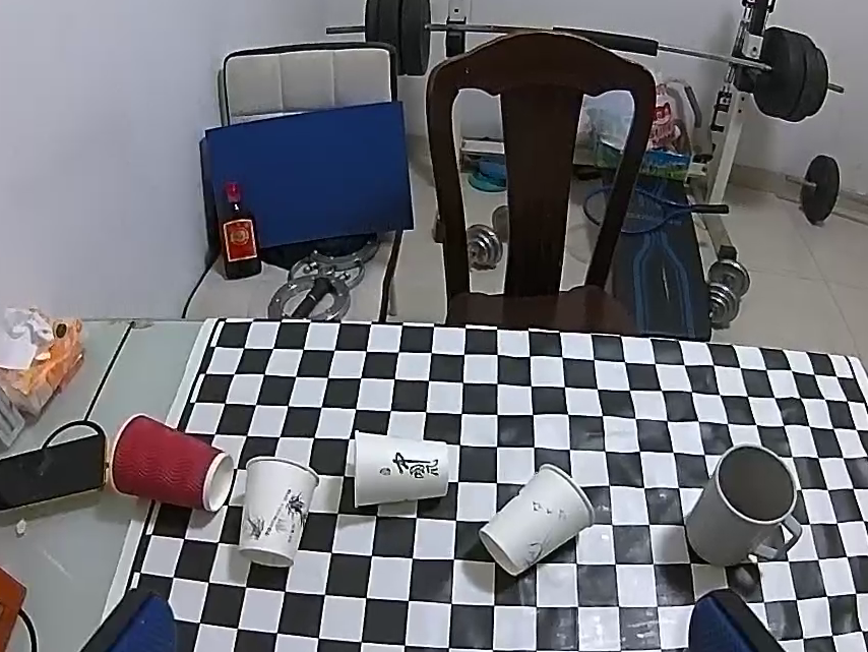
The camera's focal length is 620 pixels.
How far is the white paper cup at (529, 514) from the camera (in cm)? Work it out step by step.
Physical size ≈ 6.0 cm
Opposite edges: (514, 496), (557, 548)
Size in the image = sqrt((557 - 514)^2 + (548 - 496)^2) = 67 px
Distance = focal length * physical size / size in the image = 620 * 6.0 / 67 = 55.5 cm
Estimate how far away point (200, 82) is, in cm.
110.5
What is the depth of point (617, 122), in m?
1.795
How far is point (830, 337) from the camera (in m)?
1.723
